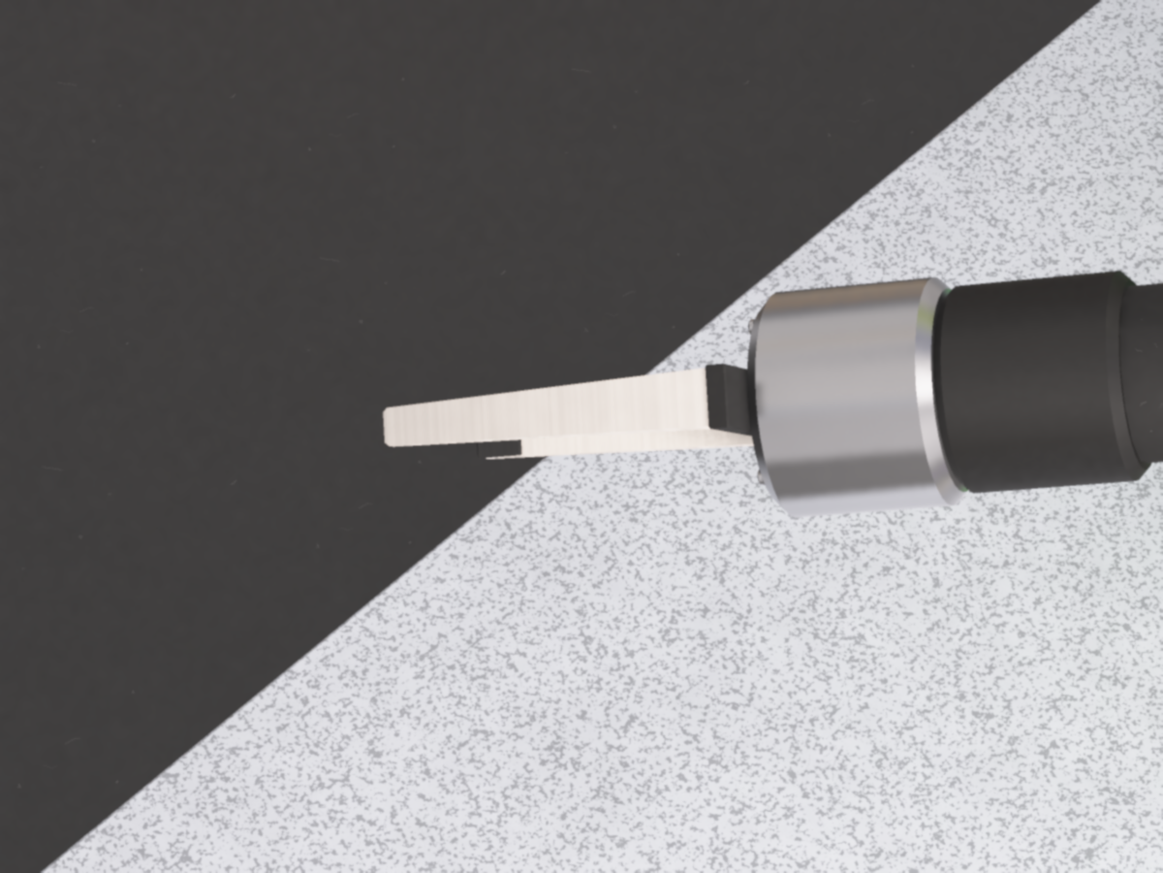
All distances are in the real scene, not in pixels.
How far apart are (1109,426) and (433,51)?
179.4 centimetres

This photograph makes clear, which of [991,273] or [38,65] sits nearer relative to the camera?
[991,273]

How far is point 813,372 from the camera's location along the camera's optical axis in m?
1.113

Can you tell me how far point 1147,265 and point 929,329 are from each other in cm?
61.5

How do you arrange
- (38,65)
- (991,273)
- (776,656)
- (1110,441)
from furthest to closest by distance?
(38,65) → (991,273) → (776,656) → (1110,441)

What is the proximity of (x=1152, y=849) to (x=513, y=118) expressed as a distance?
54.53 inches

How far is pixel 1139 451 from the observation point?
110.3 centimetres

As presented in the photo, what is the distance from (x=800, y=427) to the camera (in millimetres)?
1115

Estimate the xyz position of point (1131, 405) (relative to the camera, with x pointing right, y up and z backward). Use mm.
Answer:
(152, 8, -1092)

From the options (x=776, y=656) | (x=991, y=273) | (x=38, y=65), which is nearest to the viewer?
(x=776, y=656)

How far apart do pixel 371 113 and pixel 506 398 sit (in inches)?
66.52

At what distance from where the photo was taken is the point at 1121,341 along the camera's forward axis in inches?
43.05

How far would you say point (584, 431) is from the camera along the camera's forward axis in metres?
1.121

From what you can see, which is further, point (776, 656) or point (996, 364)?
point (776, 656)

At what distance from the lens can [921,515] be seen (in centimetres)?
160.6

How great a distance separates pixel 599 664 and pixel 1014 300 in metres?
0.475

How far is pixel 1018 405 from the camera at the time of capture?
3.599 ft

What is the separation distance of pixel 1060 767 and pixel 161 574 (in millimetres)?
1089

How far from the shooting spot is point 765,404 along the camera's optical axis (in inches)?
43.98

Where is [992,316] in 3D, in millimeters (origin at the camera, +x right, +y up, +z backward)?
(115, 34, -1106)

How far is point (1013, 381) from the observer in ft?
3.598

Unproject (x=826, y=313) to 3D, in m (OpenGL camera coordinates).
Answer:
(0.070, 0.035, -1.122)
